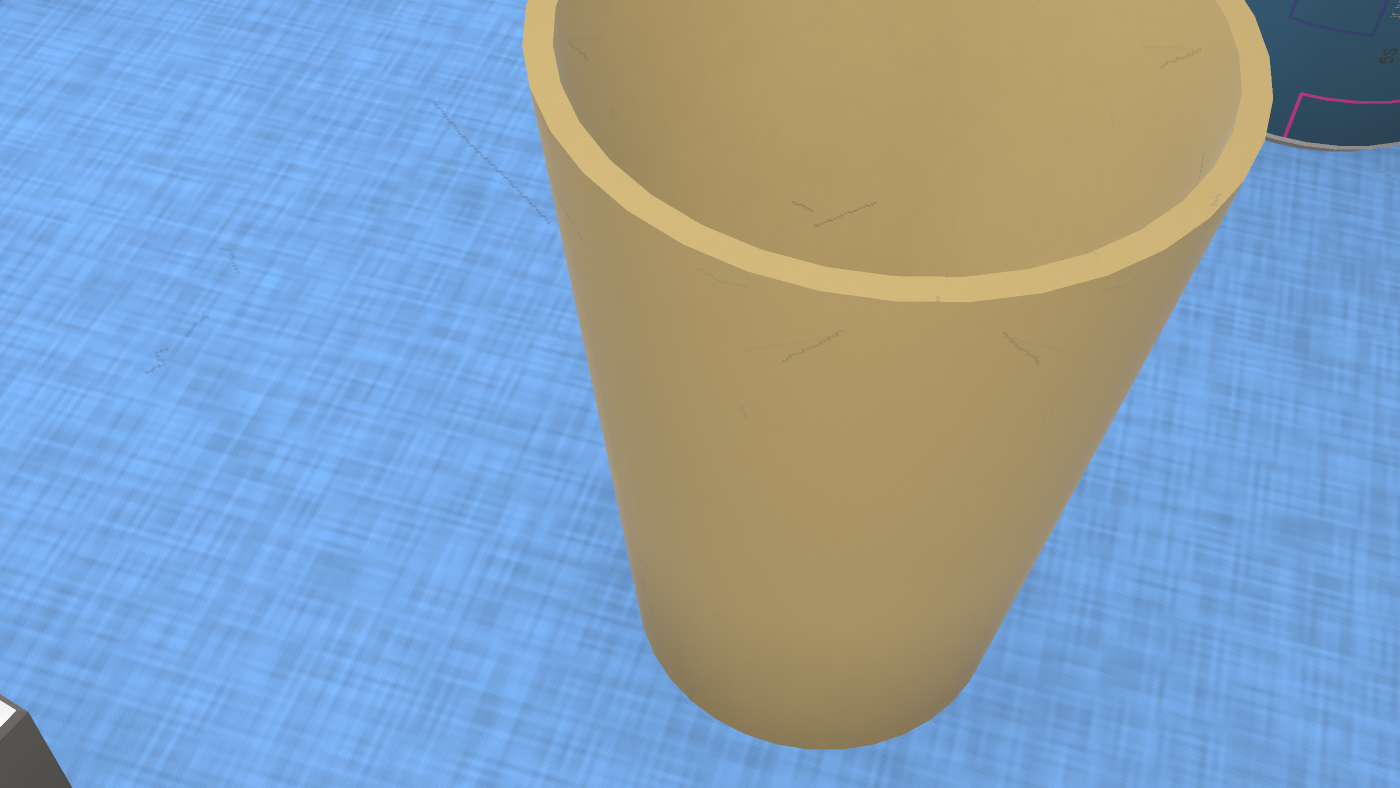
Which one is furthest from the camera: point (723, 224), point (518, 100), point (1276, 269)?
point (518, 100)

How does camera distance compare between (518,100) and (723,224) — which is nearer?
(723,224)

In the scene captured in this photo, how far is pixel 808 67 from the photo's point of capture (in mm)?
207

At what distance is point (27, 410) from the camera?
0.262 meters

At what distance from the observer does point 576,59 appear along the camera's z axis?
0.176m

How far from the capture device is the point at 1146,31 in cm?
18.3

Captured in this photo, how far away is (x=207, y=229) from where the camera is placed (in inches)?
11.36

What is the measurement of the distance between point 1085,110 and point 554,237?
118 mm

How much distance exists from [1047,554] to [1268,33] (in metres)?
0.108

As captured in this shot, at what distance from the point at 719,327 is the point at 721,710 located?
0.290ft

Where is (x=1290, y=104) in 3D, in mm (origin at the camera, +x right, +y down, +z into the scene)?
(107, -52, 298)

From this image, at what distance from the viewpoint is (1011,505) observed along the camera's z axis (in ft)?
0.584

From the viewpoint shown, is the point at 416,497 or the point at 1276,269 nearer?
the point at 416,497

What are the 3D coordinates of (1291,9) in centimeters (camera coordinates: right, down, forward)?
(10.2, -6.6, 28.5)

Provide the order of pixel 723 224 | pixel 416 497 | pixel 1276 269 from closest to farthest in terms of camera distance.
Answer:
pixel 723 224
pixel 416 497
pixel 1276 269

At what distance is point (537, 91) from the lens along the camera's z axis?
0.158 metres

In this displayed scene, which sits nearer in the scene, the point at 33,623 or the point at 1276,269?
the point at 33,623

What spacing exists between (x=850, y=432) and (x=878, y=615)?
0.040 metres

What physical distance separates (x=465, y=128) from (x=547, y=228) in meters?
0.031

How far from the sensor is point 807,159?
0.713 ft

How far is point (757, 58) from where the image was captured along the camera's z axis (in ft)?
0.670

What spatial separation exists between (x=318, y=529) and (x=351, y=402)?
0.082 ft

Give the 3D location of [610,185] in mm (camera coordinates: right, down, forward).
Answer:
(-8, -19, 150)
